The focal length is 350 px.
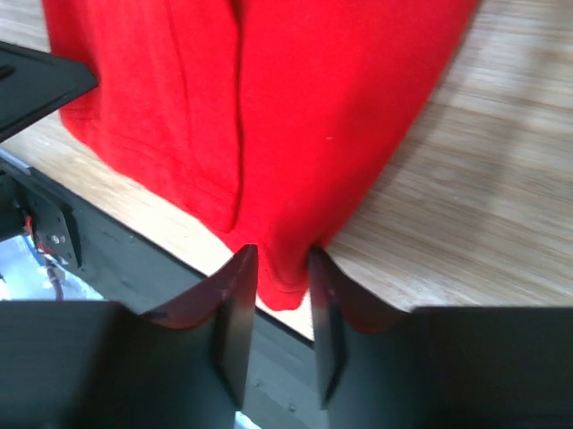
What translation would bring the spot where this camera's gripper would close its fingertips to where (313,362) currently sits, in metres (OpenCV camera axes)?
(0.017, 0.061, 0.035)

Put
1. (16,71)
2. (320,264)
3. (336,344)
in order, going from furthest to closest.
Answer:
(16,71) → (320,264) → (336,344)

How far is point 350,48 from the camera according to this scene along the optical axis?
4.13 inches

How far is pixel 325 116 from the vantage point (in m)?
0.118

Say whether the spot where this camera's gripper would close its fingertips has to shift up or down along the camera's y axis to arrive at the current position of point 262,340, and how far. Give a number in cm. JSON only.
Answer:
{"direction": "down", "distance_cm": 5.6}

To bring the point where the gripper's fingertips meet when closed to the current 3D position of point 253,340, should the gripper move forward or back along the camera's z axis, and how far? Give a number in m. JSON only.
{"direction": "forward", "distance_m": 0.061}

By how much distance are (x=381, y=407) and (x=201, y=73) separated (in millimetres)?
135

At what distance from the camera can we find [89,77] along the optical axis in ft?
0.617

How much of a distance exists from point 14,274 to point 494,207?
24.83 inches

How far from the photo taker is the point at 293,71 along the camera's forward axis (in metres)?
0.119

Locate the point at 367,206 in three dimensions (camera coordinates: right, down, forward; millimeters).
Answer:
(30, -3, 131)

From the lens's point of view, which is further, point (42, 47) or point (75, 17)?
point (42, 47)

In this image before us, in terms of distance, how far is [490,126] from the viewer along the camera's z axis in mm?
97

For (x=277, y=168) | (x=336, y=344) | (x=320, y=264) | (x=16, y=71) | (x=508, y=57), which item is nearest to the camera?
(x=336, y=344)

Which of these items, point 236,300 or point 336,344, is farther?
point 236,300

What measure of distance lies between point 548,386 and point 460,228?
0.090 m

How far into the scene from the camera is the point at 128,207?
24.3 cm

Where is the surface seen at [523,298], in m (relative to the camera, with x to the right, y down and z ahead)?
(0.075, 0.027, 0.111)

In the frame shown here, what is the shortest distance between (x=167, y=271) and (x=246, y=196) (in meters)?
0.115

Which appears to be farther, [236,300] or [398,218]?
[398,218]

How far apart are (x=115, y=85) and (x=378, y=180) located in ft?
0.470

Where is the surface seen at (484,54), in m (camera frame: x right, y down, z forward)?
(0.052, -0.042, 0.091)

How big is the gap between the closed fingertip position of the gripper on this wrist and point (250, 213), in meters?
0.026

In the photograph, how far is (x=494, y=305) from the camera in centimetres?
11.7

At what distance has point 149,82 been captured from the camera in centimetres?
16.7

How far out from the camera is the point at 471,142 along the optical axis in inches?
4.00

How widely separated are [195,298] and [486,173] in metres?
0.089
